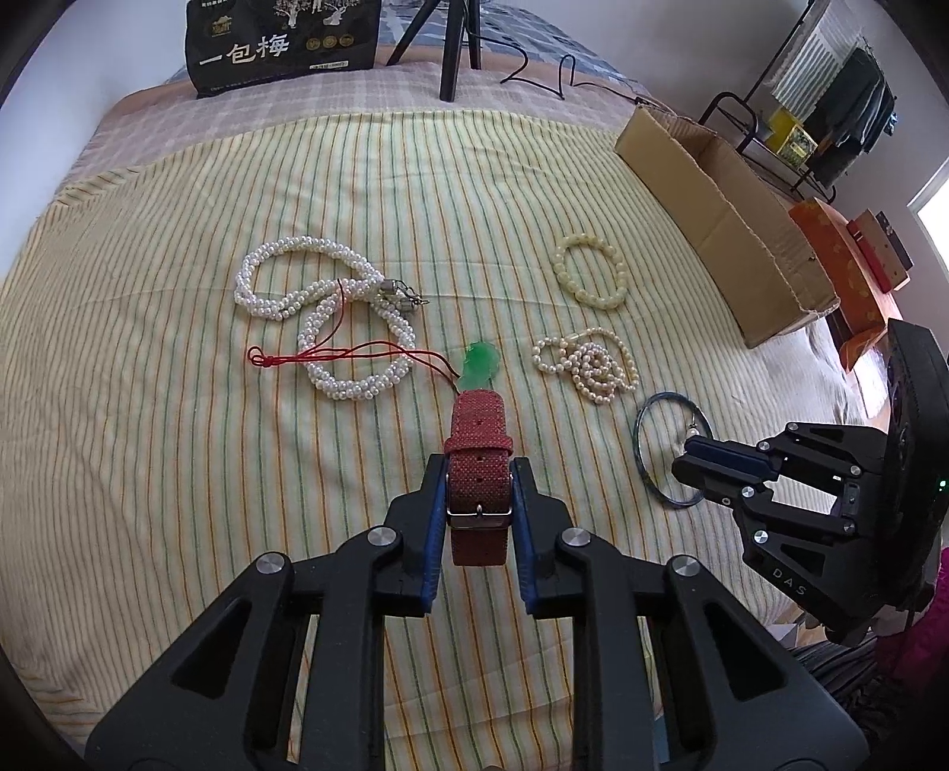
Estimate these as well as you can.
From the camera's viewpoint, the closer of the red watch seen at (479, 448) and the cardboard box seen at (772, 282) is the red watch.
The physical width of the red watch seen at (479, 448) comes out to 0.020m.
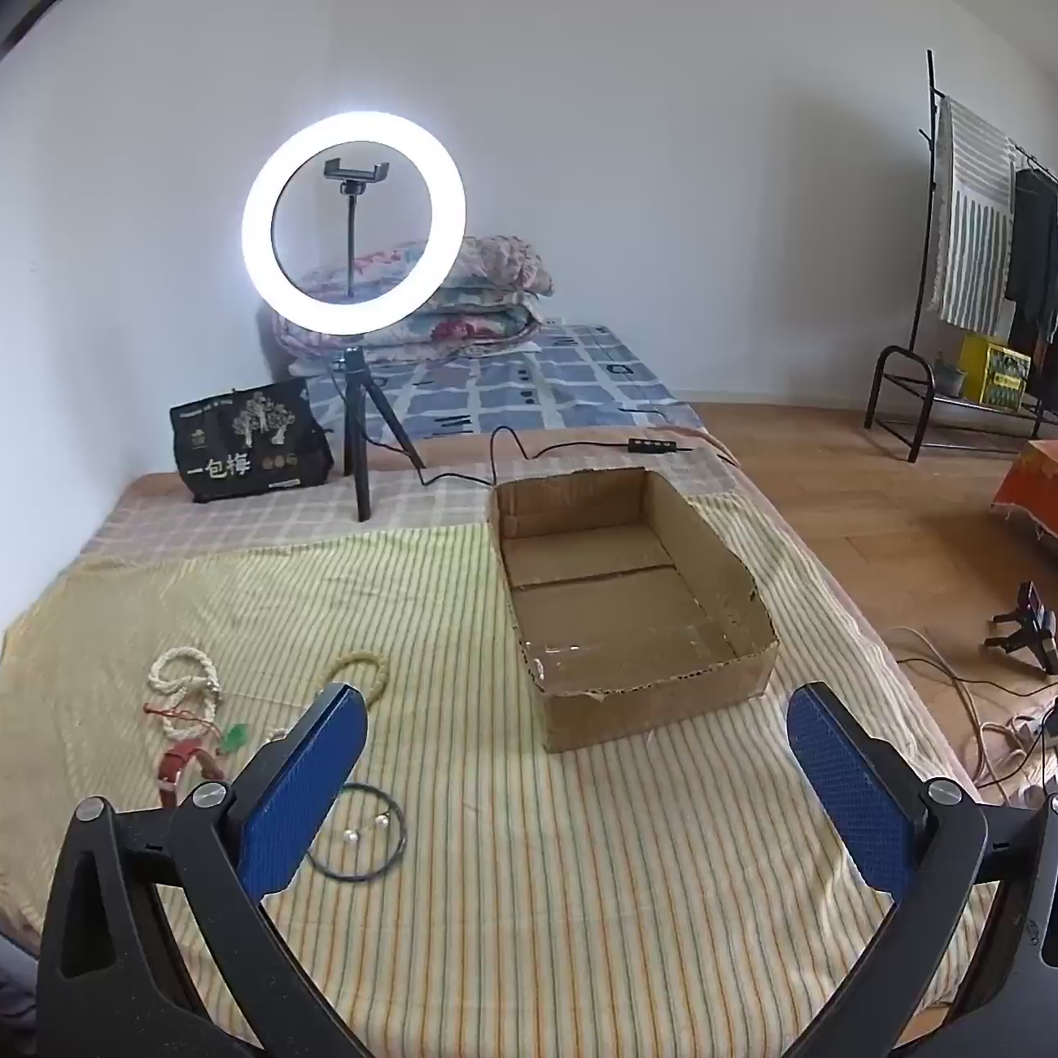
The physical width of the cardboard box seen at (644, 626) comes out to 0.189m.
